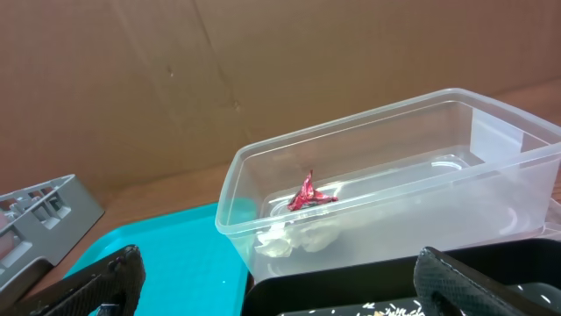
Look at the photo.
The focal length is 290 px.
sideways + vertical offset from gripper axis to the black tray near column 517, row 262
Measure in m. It's 0.199 m right and 0.107 m down.
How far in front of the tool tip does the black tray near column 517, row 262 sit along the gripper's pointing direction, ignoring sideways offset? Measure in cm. 10.7 cm forward.
